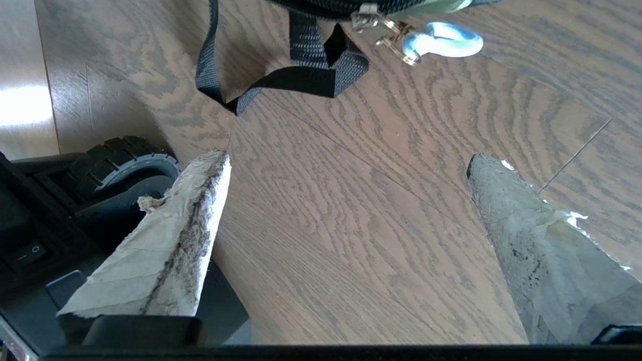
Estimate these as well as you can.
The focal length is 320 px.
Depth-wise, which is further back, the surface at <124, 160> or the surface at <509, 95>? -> the surface at <124, 160>
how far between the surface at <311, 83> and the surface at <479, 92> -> ~140 millimetres
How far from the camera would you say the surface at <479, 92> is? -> ~246 millimetres
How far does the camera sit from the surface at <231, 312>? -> ~452 millimetres
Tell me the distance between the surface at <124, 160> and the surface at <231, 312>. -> ~246 millimetres
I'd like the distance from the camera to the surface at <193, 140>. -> ~450 millimetres
